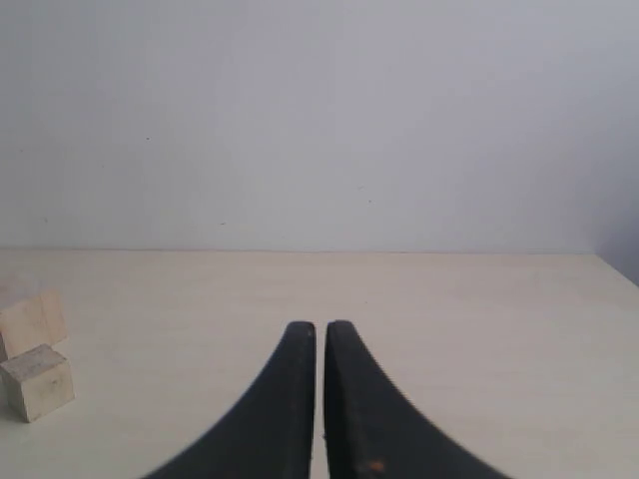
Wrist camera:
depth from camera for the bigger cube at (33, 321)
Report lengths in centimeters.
Somewhere near 48.3cm.
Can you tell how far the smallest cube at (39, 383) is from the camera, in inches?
It's 15.8in away.
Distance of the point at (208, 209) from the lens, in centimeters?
Around 68.2cm.
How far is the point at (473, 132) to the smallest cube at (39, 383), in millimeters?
My estimate is 544mm.
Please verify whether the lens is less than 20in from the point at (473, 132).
no
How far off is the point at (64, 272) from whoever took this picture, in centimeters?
It's about 62.8cm away.
